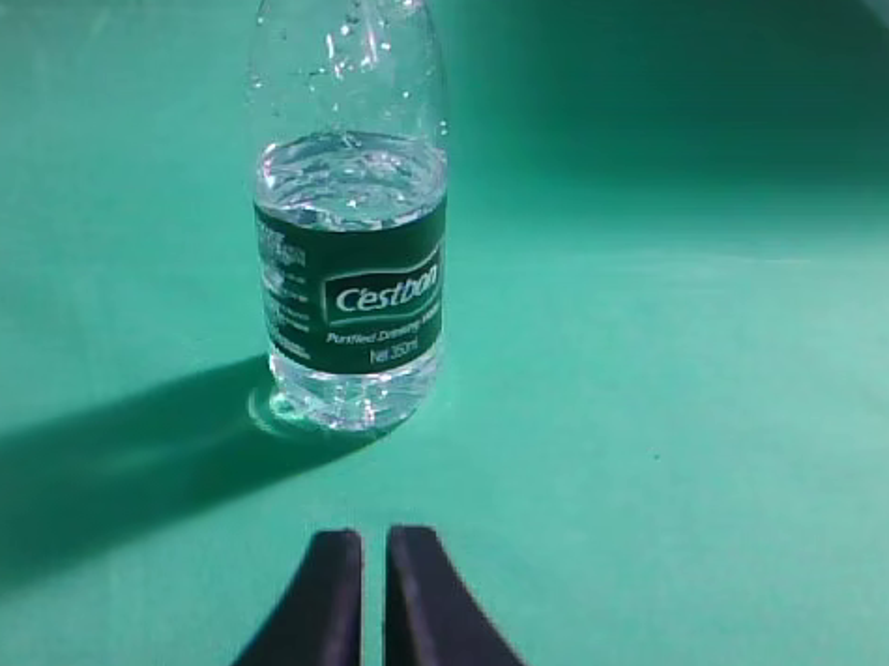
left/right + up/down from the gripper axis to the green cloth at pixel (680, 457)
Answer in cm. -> You'd move 10.2 cm to the right and 6.8 cm down.
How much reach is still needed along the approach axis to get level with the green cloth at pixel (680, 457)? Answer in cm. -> Around 17.3 cm forward.
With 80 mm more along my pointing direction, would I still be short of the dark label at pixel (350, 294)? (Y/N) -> Y
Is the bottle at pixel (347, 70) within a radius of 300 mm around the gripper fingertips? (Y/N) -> Y
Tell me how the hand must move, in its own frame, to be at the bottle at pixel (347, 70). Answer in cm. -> Measured from the fingertips in the end effector's frame, the bottle at pixel (347, 70) lies 0.7 cm to the left, 5.6 cm up and 16.1 cm forward.
